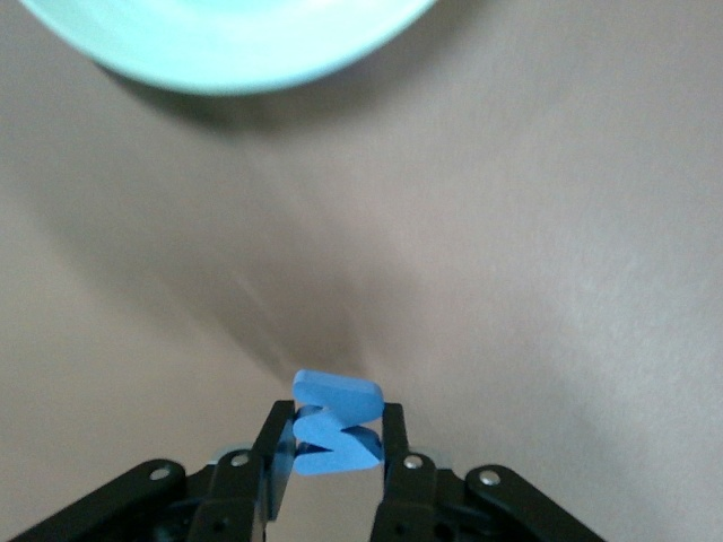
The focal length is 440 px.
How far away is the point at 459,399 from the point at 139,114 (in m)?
0.18

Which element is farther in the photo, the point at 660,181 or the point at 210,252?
the point at 210,252

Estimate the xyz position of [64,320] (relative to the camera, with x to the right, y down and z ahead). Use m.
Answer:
(-0.141, 0.021, 0.204)

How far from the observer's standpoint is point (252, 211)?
0.18m

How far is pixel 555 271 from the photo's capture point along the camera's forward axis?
0.17 meters

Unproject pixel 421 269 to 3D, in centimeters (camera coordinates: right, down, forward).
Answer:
(2.3, -0.3, 17.6)

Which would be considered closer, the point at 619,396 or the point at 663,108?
the point at 663,108

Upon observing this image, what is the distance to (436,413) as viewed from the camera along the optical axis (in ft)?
0.63

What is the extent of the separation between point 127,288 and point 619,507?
240 mm

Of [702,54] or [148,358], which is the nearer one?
[702,54]

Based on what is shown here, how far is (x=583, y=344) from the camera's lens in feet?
0.58

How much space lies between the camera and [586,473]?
0.622ft

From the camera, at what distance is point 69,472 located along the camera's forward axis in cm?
22.5

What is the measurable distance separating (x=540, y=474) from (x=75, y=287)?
0.23 metres

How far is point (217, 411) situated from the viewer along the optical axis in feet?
0.67

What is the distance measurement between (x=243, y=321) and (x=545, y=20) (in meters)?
0.16

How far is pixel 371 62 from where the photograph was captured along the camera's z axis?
159mm

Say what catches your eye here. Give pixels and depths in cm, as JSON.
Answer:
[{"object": "mint green plate", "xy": [226, 46], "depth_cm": 15.3}, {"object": "blue letter", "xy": [332, 396], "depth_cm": 14.6}]
